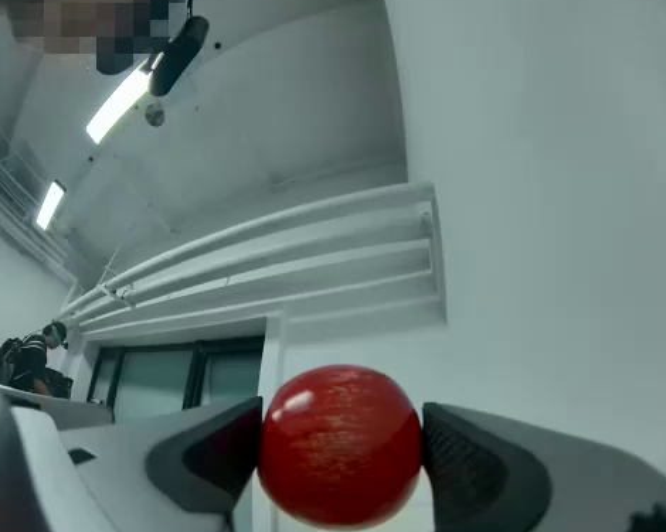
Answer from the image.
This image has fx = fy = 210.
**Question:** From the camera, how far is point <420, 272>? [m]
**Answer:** Approx. 1.24 meters

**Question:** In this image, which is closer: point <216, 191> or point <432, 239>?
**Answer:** Point <432, 239>

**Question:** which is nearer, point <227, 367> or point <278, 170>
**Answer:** Point <227, 367>

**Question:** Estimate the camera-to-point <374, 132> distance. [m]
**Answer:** Approx. 1.86 meters

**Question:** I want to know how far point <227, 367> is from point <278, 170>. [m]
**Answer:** Approx. 1.91 meters

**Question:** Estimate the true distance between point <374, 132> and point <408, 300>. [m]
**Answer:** Approx. 1.62 meters

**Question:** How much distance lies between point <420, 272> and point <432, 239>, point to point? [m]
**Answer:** Approx. 0.25 meters

